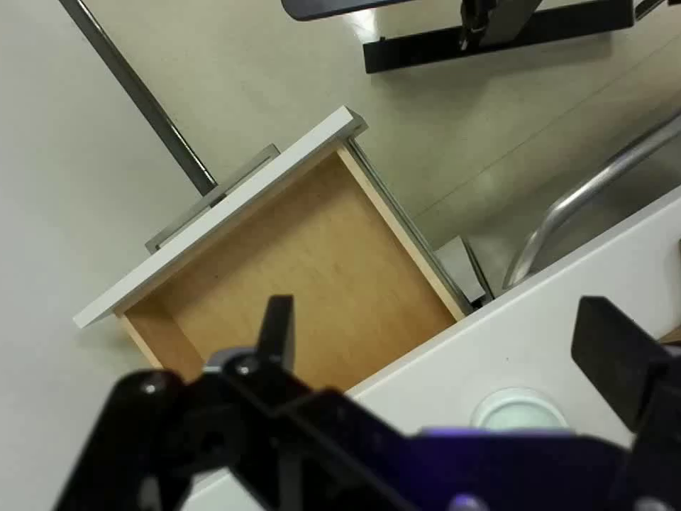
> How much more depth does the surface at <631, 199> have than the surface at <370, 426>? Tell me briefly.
by 1083 mm
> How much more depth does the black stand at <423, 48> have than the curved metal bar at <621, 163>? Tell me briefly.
by 693 mm
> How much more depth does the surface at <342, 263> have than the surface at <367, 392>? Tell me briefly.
by 149 mm
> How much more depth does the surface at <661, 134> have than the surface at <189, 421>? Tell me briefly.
by 461 mm
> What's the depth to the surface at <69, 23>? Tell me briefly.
Its depth is about 1590 mm.
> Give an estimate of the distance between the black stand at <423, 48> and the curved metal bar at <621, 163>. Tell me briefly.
Roughly 810 mm.
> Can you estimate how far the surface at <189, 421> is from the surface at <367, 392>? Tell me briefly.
~517 mm
